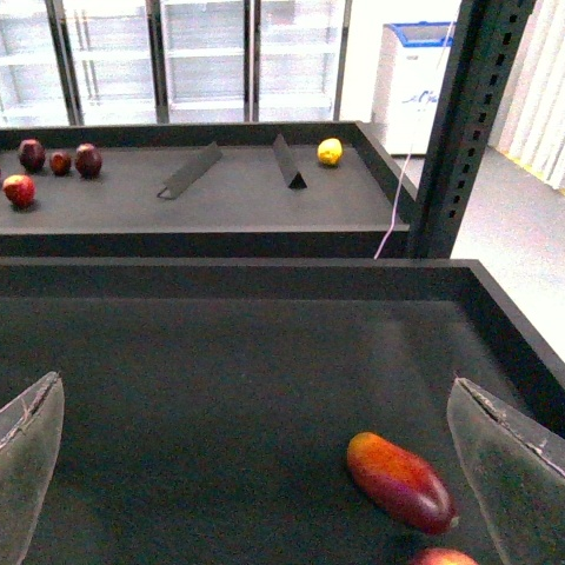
Measured from the camera, the elongated orange-red fruit is 47.2 cm away.
In reality, the elongated orange-red fruit is 6.5 cm wide.
